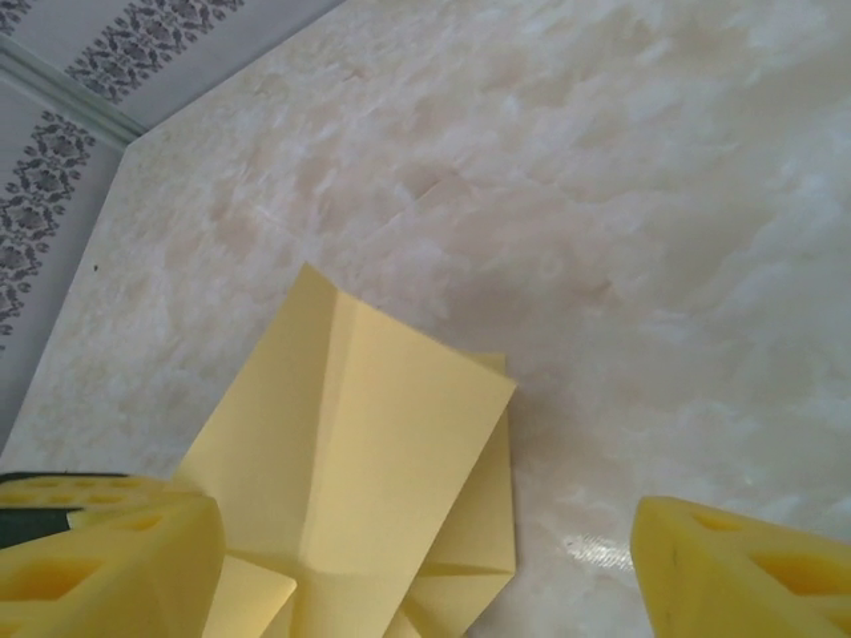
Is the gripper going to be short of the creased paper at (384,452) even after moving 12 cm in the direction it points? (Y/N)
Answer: N
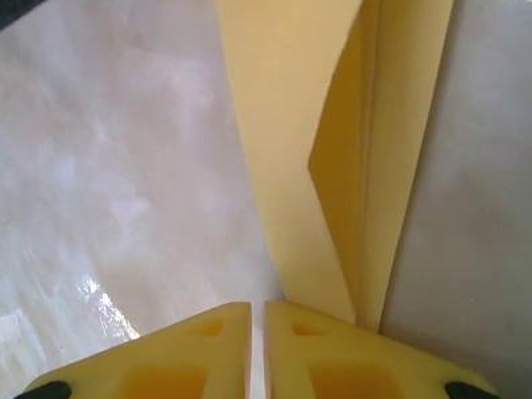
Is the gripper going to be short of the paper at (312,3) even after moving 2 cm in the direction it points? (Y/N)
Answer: N
